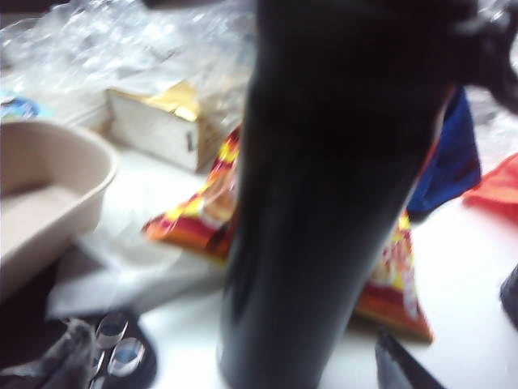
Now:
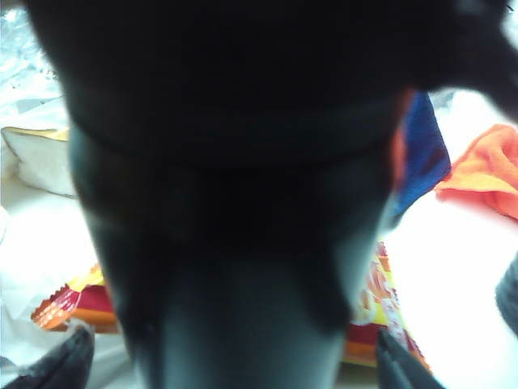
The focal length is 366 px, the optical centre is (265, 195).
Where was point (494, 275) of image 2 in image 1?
[502, 274]
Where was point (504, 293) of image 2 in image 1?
[508, 289]
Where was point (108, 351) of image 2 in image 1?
[181, 271]
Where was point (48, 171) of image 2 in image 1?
[136, 129]
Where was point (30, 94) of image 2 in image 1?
[130, 64]
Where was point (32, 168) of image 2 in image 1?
[125, 125]
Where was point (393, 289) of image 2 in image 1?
[412, 266]
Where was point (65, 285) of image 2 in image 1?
[163, 213]
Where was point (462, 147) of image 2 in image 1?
[495, 163]
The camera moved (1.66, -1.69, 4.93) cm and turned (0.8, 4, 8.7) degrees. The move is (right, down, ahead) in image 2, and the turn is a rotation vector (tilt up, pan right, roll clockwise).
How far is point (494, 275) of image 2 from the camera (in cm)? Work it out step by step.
In image 1: (502, 274)
Lens distortion: small
Corrected for the turn = (502, 274) rotated by (-0.8, -4, -8.7) degrees = (477, 242)
Parallax in y = 242 − 275 = -33 px
Pixels from centre = 242 − 195 = 47 px
Depth = (focal length × move down − pixels from centre × move ahead) ÷ parallax = (366 × (-1.69) − 47 × 4.93) ÷ (-33) = (-618.54 − 231.71) ÷ (-33) = -850.25 ÷ (-33) = 25.8 cm
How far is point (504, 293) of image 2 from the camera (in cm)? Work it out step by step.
In image 1: (508, 289)
Lens distortion: small
Corrected for the turn = (508, 289) rotated by (-0.8, -4, -8.7) degrees = (485, 256)
Parallax in y = 256 − 293 = -37 px
Pixels from centre = 256 − 195 = 61 px
Depth = (focal length × move down − pixels from centre × move ahead) ÷ parallax = (366 × (-1.69) − 61 × 4.93) ÷ (-37) = (-618.54 − 300.73) ÷ (-37) = -919.27 ÷ (-37) = 24.8 cm
